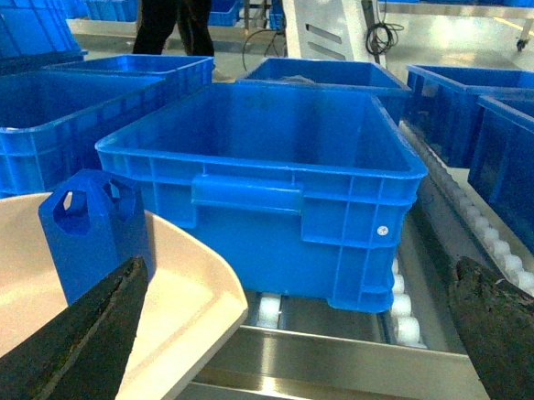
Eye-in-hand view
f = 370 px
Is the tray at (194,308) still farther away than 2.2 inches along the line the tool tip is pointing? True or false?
true

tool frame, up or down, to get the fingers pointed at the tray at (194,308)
down

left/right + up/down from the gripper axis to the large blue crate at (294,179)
right: 0.019 metres / down: 0.089 metres

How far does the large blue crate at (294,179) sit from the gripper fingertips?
0.233 metres

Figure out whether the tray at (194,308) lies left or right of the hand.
left

